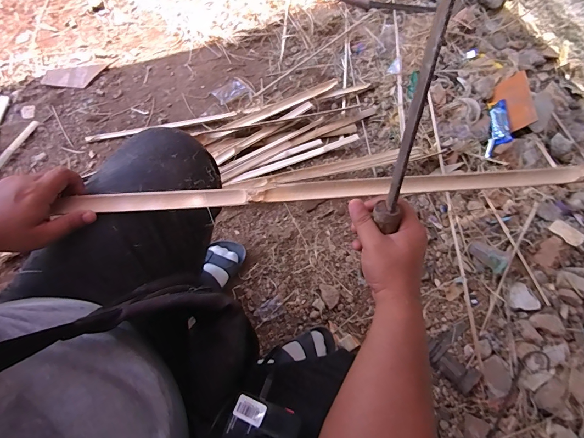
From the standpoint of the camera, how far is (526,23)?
1.259 metres

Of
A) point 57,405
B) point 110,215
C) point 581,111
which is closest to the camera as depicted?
point 57,405

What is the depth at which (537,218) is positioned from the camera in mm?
943

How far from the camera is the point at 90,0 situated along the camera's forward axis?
1182 millimetres

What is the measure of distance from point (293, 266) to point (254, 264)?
0.100 metres

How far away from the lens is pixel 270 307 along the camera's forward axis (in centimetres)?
80.1

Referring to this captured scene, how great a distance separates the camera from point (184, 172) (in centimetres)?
46.9

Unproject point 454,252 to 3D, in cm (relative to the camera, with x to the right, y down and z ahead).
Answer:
(44.2, 9.1, 91.4)

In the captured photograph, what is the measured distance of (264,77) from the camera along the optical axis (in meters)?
1.110

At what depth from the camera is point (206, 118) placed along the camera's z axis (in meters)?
1.001

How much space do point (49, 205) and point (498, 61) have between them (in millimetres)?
1383

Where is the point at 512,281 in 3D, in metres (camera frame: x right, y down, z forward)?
(0.576, 0.163, 0.879)

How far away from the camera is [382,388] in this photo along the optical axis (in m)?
0.309

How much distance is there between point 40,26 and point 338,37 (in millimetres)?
1021

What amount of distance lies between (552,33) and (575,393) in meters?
1.208

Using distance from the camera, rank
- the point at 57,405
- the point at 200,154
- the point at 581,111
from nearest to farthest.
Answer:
the point at 57,405 → the point at 200,154 → the point at 581,111

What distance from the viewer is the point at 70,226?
1.343ft

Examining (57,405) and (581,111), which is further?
(581,111)

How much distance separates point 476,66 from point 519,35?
243 millimetres

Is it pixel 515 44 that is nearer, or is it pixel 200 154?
pixel 200 154

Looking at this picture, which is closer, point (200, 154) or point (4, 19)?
point (200, 154)

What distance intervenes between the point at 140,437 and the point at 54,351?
10.5cm

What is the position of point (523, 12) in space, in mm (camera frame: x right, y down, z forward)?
(881, -789, 1284)
